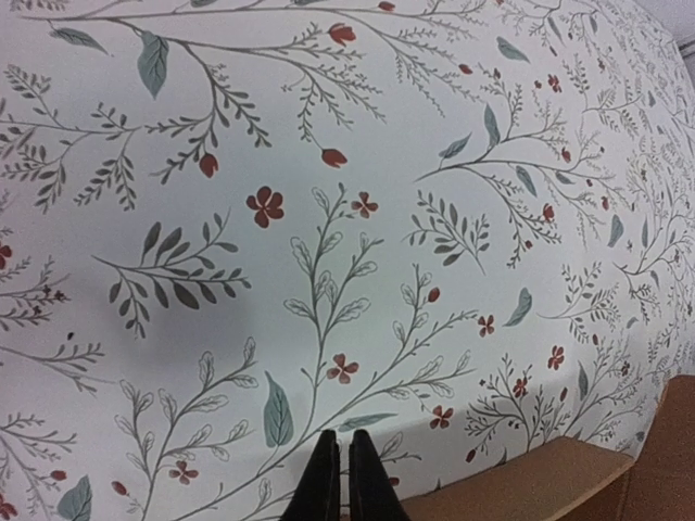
**Based on this photo, what's the distance between point (516, 341) and point (174, 458)? Report lengths in inches. Tell me briefly.**
Straight-line distance, point (516, 341) to point (174, 458): 7.4in.

**Based on this photo, what's the distance between point (432, 250) and point (418, 145)? Report lengths in inches. Tell me briefly.**
Straight-line distance, point (432, 250) to point (418, 145): 2.1in.

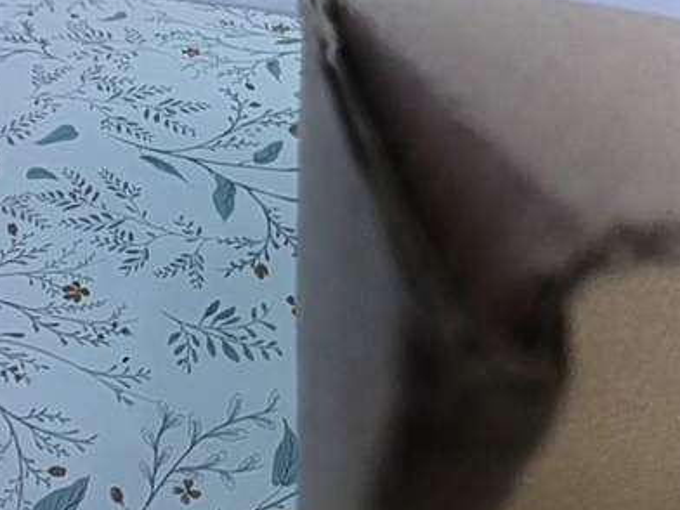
**Based on this photo, what's the distance between point (87, 394) and point (229, 35)? Report lengths in inches. Tell me briefly.**
Straight-line distance, point (87, 394) to point (229, 35): 13.6in.

**Based on this photo, what's the distance between point (158, 207) and point (144, 96)? Report lengths in inches. Tell me briefly.**
Straight-line distance, point (158, 207) to point (144, 96): 4.5in.

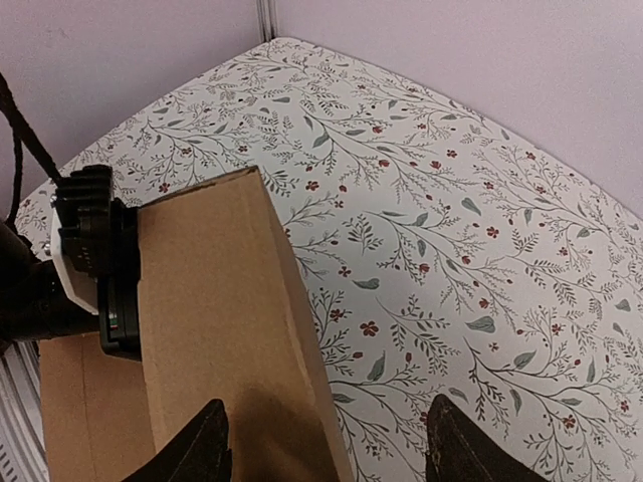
**Based on this photo, what's the distance between point (388, 264) and point (504, 406)? Report lengths in inches. Tell me briefly.**
Straight-line distance, point (388, 264) to point (504, 406): 7.7in.

**Based on this photo, what's the distance between point (469, 441) and point (387, 116)? Report lengths in inches. Tell me briefly.**
Straight-line distance, point (469, 441) to point (387, 116): 20.3in.

